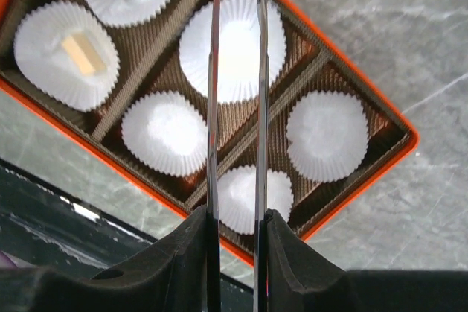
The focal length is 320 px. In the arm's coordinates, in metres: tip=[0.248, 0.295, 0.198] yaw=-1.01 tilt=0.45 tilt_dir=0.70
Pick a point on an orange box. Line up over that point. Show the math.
Orange box: at (398, 155)
Where the gripper would land: (256, 124)
Offset right in the picture ≈ 0.124 m
Offset up in the picture ≈ -0.024 m
Picture right, in the arm's axes = (cos(yaw), sin(yaw)) = (cos(-1.01), sin(-1.01)) = (0.532, -0.847)
Picture up, in the arm's axes = (-sin(yaw), cos(yaw)) = (0.847, 0.532)
Move = offset right * picture right + offset up * picture up = 0.124 * (0.532, -0.847) + (-0.024) * (0.847, 0.532) = (0.046, -0.118) m
New position = tip + move = (0.248, 0.295) + (0.046, -0.118) = (0.294, 0.177) m
Distance to move = sqrt(0.046^2 + (-0.118)^2) = 0.127 m
Lined up already (within 0.02 m)? 0.127 >= 0.02, so no
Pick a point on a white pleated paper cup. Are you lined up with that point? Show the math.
White pleated paper cup: at (61, 19)
Where the gripper would land: (256, 124)
Offset right in the picture ≈ -0.165 m
Offset up in the picture ≈ 0.086 m
Picture right, in the arm's axes = (cos(yaw), sin(yaw)) = (cos(-1.01), sin(-1.01)) = (0.532, -0.847)
Picture up, in the arm's axes = (-sin(yaw), cos(yaw)) = (0.847, 0.532)
Move = offset right * picture right + offset up * picture up = -0.165 * (0.532, -0.847) + 0.086 * (0.847, 0.532) = (-0.015, 0.186) m
New position = tip + move = (0.248, 0.295) + (-0.015, 0.186) = (0.233, 0.481) m
Distance to move = sqrt((-0.015)^2 + 0.186^2) = 0.187 m
Lined up (within 0.02 m)? 0.187 >= 0.02, so no
